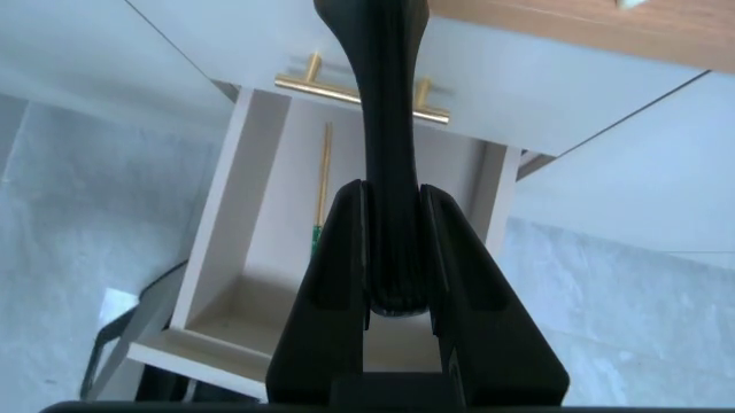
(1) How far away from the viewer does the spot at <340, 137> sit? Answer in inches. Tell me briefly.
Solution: The spot at <340, 137> has a depth from the camera of 23.4 inches.
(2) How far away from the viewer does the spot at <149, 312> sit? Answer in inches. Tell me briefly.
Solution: The spot at <149, 312> has a depth from the camera of 26.6 inches.
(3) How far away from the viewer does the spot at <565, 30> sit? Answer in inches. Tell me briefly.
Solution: The spot at <565, 30> has a depth from the camera of 7.5 inches.
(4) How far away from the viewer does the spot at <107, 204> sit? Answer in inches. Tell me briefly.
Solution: The spot at <107, 204> has a depth from the camera of 39.5 inches.
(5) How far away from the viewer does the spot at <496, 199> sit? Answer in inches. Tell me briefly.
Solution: The spot at <496, 199> has a depth from the camera of 16.3 inches.
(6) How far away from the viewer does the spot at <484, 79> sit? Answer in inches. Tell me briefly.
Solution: The spot at <484, 79> has a depth from the camera of 10.8 inches.
